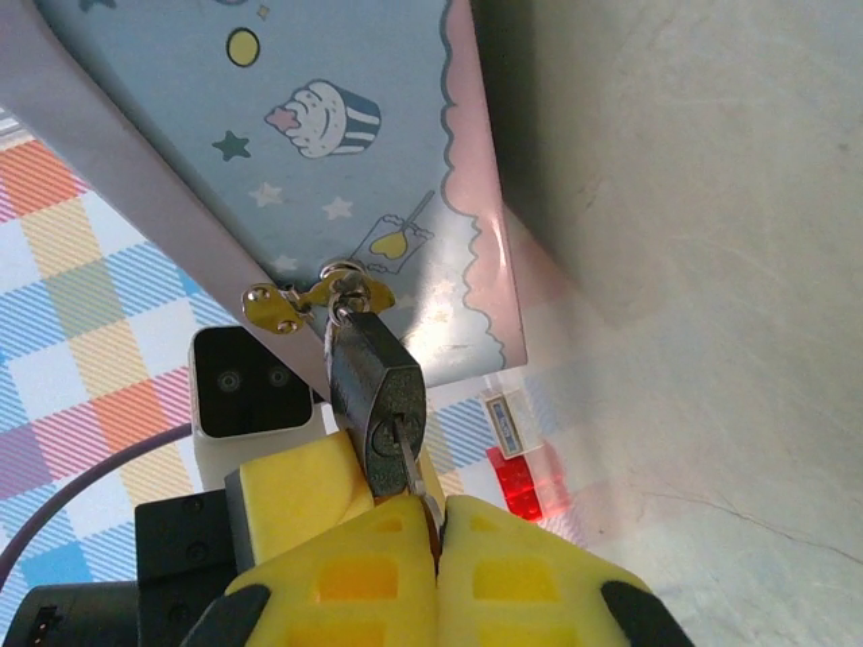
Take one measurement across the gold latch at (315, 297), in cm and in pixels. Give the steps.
Real size: about 3.8 cm
Edges: (244, 314), (380, 282)
Apparent size = sqrt((380 - 244)^2 + (314 - 282)^2) = 140 px
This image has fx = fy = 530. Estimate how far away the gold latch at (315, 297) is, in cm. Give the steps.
Depth = focal length * real size / apparent size = 530 * 3.8 / 140 = 14.4 cm
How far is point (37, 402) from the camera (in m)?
0.72
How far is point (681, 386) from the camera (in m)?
0.12
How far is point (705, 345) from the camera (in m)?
0.10
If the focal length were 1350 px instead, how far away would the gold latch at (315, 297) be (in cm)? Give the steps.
Depth = focal length * real size / apparent size = 1350 * 3.8 / 140 = 36.6 cm
